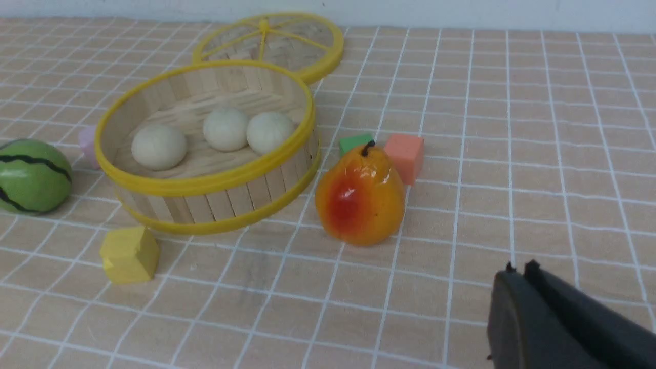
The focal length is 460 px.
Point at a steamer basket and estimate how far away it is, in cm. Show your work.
Position in the image: (203, 198)
Edge pixels: (104, 171), (313, 124)
Size in pixels = √((313 - 104)² + (171 - 124)²) = 214 px
Physical size ≈ 20.1 cm
Distance = focal length × physical size / size in pixels = 460 × 20.1 / 214 = 43.2 cm
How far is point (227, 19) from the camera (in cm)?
80.4
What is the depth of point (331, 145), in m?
0.532
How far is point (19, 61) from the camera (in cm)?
75.4
